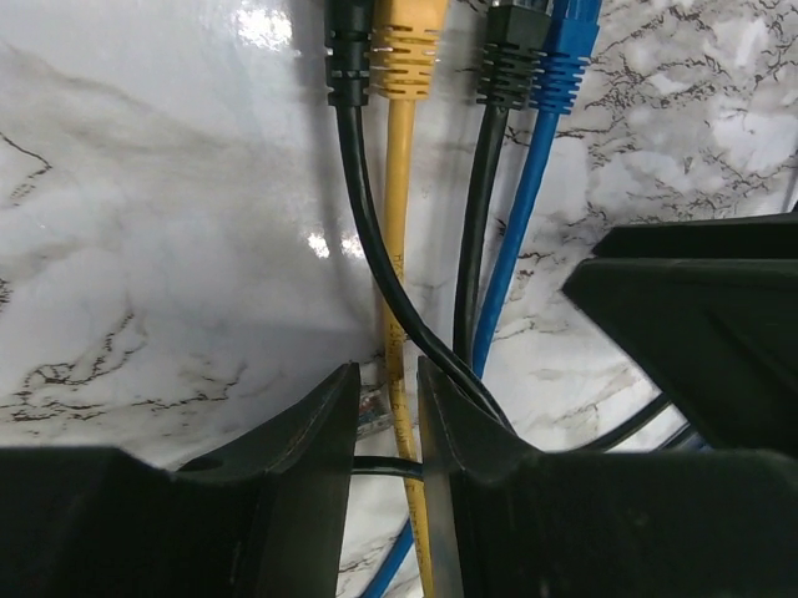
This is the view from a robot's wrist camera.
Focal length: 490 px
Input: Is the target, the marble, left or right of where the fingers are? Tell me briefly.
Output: Confirmed: left.
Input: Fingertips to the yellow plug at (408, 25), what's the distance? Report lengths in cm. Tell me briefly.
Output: approx 9.1 cm
